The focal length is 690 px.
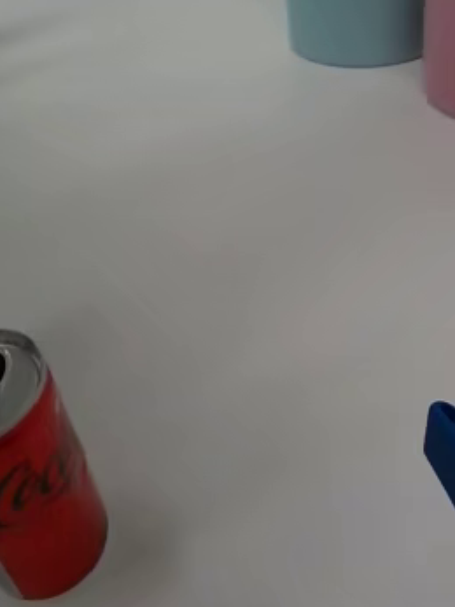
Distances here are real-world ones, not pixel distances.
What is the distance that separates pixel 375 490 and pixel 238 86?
1.317 feet

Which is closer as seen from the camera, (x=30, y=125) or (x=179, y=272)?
(x=179, y=272)

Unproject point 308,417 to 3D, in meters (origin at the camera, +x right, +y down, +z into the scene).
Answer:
(0.037, 0.052, 0.332)

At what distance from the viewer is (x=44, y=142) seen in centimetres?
55.9

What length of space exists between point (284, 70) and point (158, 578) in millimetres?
464

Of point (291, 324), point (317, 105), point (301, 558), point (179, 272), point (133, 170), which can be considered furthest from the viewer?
point (317, 105)

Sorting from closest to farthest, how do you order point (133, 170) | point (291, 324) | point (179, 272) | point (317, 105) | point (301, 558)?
point (301, 558)
point (291, 324)
point (179, 272)
point (133, 170)
point (317, 105)

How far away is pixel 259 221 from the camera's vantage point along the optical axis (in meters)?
0.448

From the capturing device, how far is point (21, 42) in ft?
2.432

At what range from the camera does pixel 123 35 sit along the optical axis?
2.356 ft

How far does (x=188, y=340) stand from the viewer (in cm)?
37.6

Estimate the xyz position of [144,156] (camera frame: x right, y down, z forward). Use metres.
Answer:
(-0.064, -0.114, 0.524)

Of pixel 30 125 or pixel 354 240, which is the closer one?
pixel 354 240

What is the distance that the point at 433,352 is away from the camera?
353 millimetres

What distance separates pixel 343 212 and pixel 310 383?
0.144 metres

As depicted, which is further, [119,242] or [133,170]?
[133,170]

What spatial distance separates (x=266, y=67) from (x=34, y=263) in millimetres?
309

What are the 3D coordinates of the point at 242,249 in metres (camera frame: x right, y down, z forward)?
(0.009, -0.034, 0.428)

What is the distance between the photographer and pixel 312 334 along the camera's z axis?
37.0cm

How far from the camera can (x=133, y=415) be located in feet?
1.121

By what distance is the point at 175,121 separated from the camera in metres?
0.560

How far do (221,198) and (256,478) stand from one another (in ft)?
0.722

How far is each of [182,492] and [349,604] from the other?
0.081 metres
